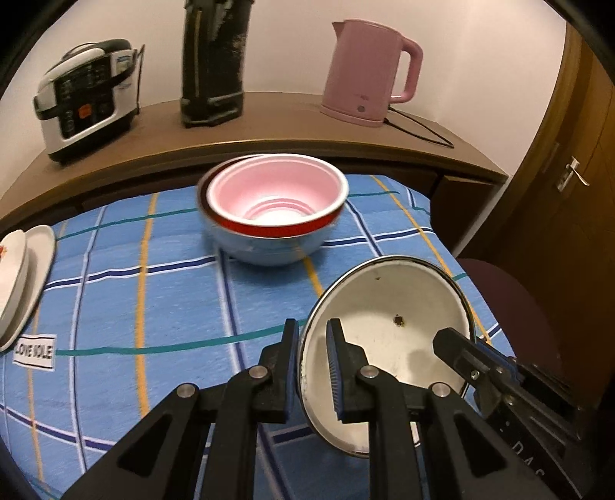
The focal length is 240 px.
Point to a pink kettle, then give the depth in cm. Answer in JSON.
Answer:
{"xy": [368, 73], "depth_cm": 32.8}

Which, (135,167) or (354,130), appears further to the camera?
(354,130)

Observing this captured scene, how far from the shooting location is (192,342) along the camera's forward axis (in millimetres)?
157

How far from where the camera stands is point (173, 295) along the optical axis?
0.580ft

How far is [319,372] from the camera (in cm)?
11.9

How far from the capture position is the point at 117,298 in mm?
160

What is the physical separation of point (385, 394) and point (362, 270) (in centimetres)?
7.2

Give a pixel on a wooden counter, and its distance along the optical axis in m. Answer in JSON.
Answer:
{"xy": [268, 123], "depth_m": 0.333}

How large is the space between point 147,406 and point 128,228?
19.0cm

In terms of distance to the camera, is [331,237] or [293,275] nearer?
[293,275]

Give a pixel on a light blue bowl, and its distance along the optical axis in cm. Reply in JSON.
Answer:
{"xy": [265, 250], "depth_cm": 16.4}

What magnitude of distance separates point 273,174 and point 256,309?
0.135m

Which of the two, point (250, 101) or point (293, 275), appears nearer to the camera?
point (293, 275)

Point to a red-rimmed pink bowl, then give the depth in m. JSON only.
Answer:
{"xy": [275, 196], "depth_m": 0.237}

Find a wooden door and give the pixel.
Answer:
(568, 200)

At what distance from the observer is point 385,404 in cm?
6.2

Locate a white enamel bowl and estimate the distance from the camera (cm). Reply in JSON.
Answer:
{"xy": [388, 307], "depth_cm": 14.3}

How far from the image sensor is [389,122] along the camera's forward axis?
1.507 feet

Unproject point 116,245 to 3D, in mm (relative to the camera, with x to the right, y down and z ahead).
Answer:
(-207, -22, 191)

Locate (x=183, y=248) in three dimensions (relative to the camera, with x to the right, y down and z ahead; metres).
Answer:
(-0.123, -0.016, 0.207)

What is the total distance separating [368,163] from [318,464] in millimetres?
408

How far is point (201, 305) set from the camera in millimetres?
178

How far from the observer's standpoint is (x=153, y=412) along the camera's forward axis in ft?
0.171
